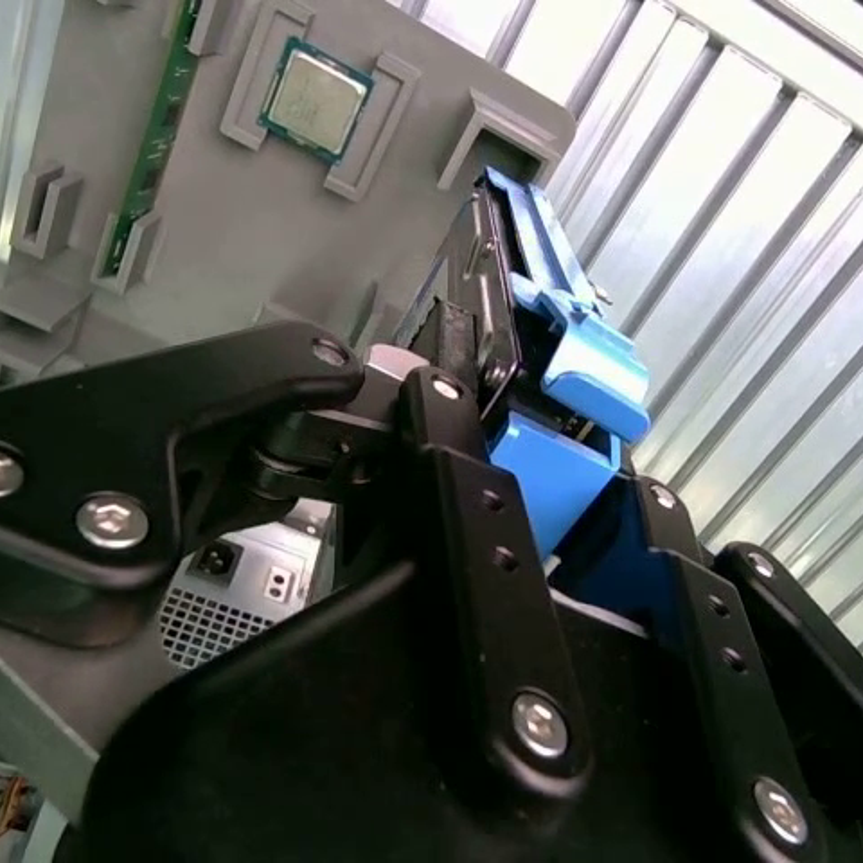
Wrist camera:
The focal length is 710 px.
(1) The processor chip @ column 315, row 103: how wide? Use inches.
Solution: I'd estimate 1.4 inches.
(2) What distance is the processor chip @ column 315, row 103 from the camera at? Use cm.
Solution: That's 28.9 centimeters.
